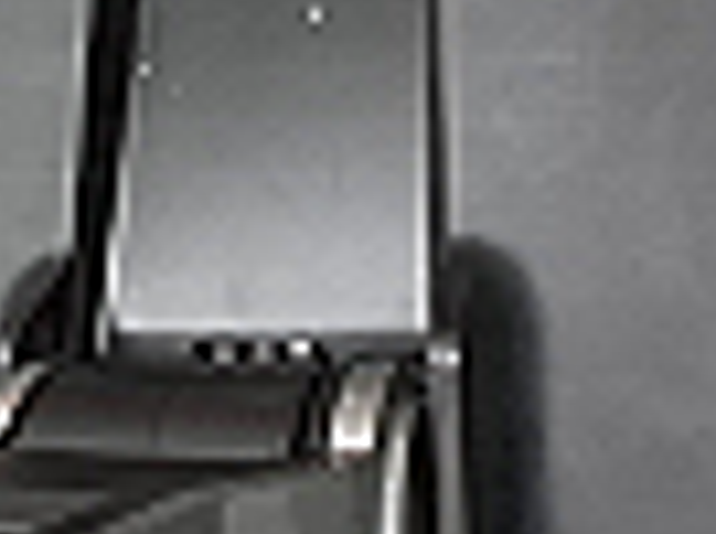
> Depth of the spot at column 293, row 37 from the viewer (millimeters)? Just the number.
518
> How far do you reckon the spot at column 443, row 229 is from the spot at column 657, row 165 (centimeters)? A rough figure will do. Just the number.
9
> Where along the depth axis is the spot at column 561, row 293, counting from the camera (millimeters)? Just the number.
414
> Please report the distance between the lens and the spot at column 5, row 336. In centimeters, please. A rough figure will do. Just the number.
48
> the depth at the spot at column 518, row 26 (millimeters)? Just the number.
439
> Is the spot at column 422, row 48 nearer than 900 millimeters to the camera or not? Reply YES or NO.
YES
